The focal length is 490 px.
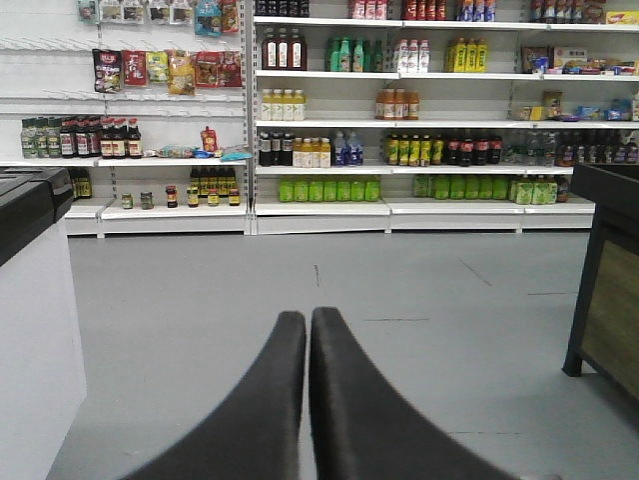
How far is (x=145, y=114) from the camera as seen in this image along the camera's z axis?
10.501 ft

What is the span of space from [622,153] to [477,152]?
945 mm

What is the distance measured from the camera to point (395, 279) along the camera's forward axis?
2.496 metres

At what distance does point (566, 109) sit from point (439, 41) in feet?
3.451

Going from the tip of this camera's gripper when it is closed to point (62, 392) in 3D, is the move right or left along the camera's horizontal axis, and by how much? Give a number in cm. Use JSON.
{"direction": "left", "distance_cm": 45.8}

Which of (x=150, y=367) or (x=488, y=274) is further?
(x=488, y=274)

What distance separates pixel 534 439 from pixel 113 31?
3028 millimetres

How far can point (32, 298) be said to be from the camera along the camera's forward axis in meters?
0.808

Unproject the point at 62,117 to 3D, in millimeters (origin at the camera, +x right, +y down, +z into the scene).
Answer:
(-1551, -644, 3121)

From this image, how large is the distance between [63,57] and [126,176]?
0.803 metres

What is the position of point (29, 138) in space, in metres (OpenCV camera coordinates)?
(-1.668, -0.486, 2.963)

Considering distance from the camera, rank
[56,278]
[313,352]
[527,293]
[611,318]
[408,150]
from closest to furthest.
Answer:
[313,352] < [56,278] < [611,318] < [527,293] < [408,150]

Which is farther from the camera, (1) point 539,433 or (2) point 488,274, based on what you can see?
(2) point 488,274

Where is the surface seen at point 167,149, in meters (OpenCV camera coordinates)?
(-0.879, -0.435, 3.057)

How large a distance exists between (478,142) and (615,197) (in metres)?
1.896

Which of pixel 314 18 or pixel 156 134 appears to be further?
pixel 156 134

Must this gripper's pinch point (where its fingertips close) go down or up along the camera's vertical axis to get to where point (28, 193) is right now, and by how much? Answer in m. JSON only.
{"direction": "up", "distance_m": 0.072}

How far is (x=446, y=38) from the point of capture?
10.580 feet

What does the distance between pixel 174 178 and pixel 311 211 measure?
37.80 inches

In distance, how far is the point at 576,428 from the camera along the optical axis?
147.7cm

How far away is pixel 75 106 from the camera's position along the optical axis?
3.144 metres

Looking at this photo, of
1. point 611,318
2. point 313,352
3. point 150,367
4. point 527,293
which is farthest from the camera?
point 527,293

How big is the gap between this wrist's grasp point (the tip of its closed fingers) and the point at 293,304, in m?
2.106

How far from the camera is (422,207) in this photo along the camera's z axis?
326.2cm

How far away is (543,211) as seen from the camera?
3.259m

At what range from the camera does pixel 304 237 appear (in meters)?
3.088

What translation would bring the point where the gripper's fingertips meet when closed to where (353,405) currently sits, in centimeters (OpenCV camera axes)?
(0.7, 0.1, -3.7)
